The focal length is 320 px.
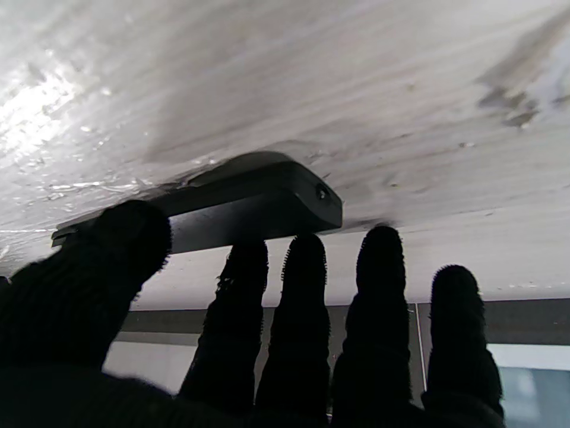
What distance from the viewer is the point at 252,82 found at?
6.9 cm

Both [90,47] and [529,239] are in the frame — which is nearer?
[90,47]

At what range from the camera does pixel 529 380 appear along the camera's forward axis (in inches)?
15.71

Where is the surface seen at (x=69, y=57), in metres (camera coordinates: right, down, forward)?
(-0.043, -0.031, 0.063)

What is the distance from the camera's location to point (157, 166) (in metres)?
0.102

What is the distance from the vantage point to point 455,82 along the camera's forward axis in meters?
0.069

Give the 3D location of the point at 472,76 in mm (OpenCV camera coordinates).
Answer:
(38, -28, 68)

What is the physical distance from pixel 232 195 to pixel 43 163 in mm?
64

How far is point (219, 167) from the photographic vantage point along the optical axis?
9.8 centimetres

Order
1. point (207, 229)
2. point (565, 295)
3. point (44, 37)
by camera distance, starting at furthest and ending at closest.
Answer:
point (565, 295) → point (207, 229) → point (44, 37)

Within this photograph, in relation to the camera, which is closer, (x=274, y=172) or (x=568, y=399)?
(x=274, y=172)

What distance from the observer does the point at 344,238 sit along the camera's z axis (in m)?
0.173

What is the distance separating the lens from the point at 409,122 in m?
0.081

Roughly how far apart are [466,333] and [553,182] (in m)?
0.059

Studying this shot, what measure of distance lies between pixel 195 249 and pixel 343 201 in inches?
2.58

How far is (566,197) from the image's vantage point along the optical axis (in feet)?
0.400

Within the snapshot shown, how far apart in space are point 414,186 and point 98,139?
102 mm

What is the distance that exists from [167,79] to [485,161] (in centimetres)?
9.1

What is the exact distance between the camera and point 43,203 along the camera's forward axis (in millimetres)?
134

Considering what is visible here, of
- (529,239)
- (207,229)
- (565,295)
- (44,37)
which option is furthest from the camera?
(565,295)

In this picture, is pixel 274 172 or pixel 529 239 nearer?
pixel 274 172

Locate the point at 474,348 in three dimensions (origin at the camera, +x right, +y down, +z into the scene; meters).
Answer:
(0.065, 0.046, 0.113)

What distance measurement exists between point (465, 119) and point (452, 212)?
2.60 inches
